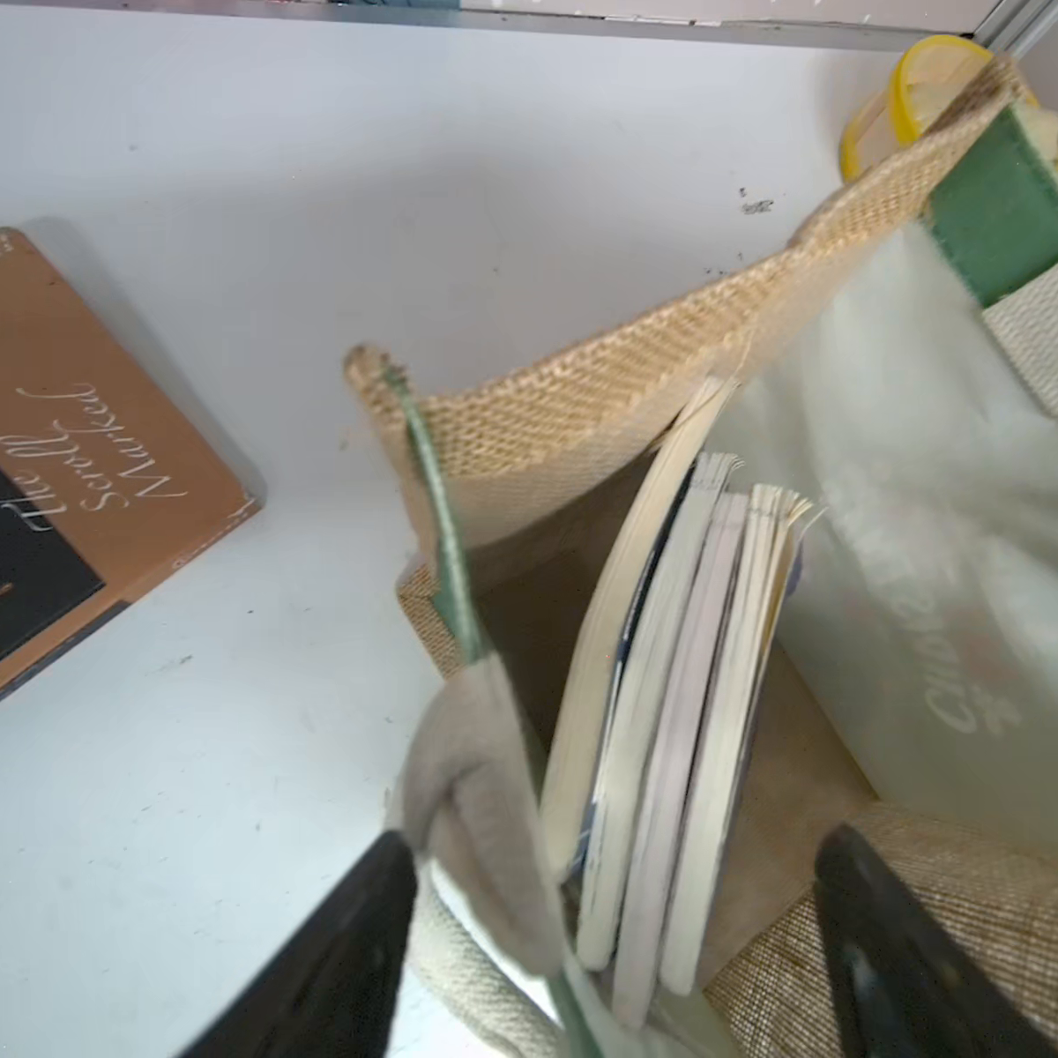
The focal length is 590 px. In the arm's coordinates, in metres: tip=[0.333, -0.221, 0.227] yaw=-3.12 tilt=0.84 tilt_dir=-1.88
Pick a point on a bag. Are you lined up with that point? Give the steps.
Bag: pixel (972, 394)
Where the gripper would land if lowered vertically: (464, 765)
Gap right in the picture ≈ 0.131 m
Gap up in the picture ≈ 0.112 m
Picture right, in the arm's axes = (cos(yaw), sin(yaw)) = (cos(-3.12), sin(-3.12)) = (-1.000, -0.022)
Picture up, in the arm's axes = (-sin(yaw), cos(yaw)) = (0.022, -1.000)
Move = gap right * picture right + gap up * picture up = 0.131 * (-1.000, -0.022) + 0.112 * (0.022, -1.000) = (-0.129, -0.115) m
New position = tip + move = (0.333, -0.221) + (-0.129, -0.115) = (0.204, -0.336) m
Distance to move = sqrt((-0.129)^2 + (-0.115)^2) = 0.173 m
Lined up (within 0.02 m)? 0.173 >= 0.02, so no
